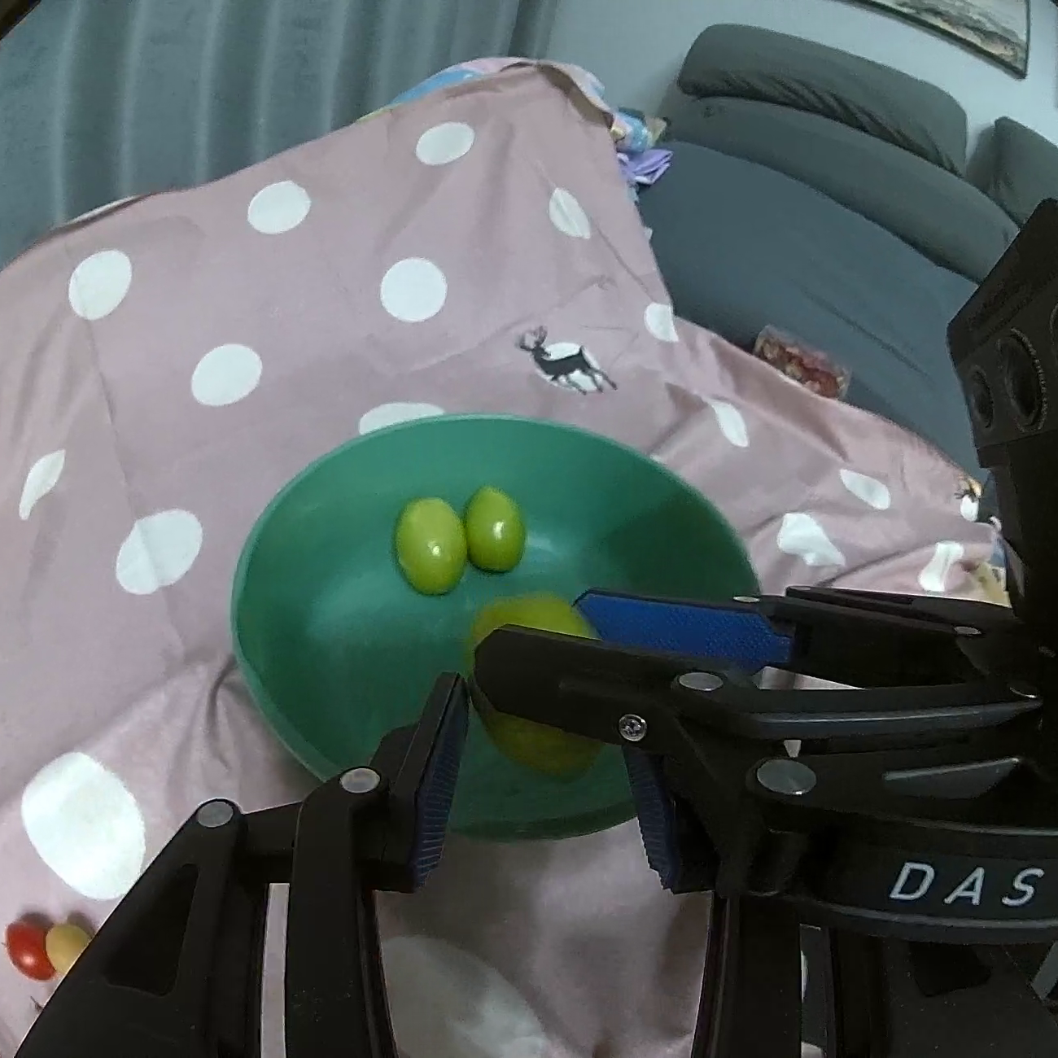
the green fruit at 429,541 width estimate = 4 cm
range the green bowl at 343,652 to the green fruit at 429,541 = 7 cm
